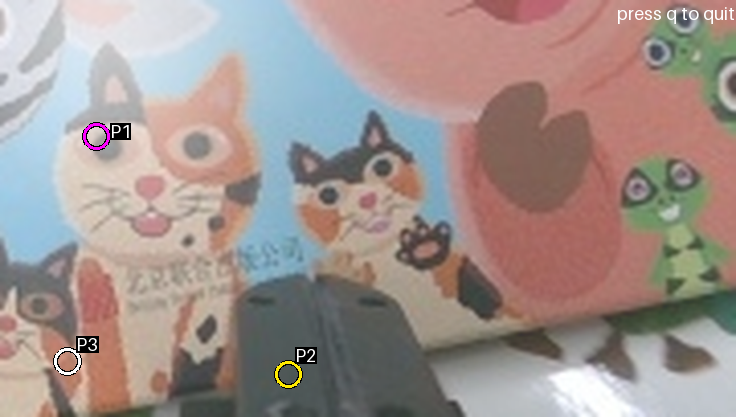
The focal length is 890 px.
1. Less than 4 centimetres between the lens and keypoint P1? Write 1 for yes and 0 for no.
0
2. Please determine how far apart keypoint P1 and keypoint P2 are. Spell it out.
Four centimetres
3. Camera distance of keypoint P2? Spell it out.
Seven centimetres
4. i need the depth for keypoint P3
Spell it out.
Nine centimetres
